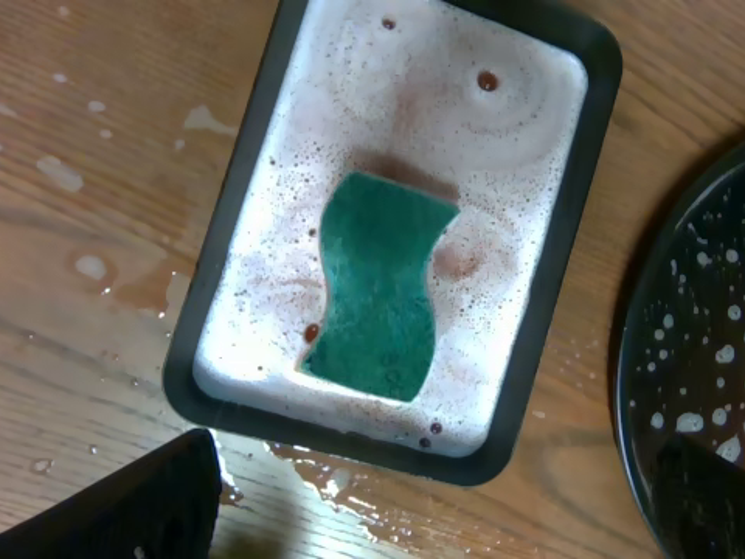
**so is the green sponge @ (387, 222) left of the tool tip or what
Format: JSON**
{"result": true}

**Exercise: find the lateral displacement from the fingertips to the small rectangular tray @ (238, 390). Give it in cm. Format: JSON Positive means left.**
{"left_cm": 10.9}

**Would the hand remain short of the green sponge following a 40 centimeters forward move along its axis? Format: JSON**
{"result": false}

